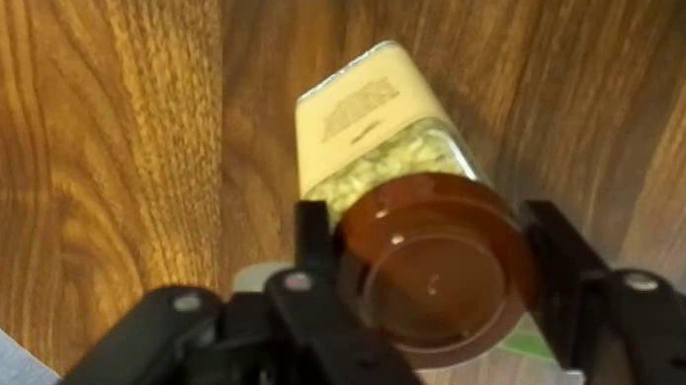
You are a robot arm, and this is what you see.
farthest of point (78,68) and point (587,188) ... point (587,188)
farthest of point (416,115) and point (226,234) ... point (226,234)
range point (78,68) to point (507,91) (centimetres) ... 18.0
camera-to-point (327,49) distance (centimetres) ... 29.6
point (507,91) depth from viewpoint (centimetres) ... 31.7
point (95,233) range from camera (centimetres) ... 32.6
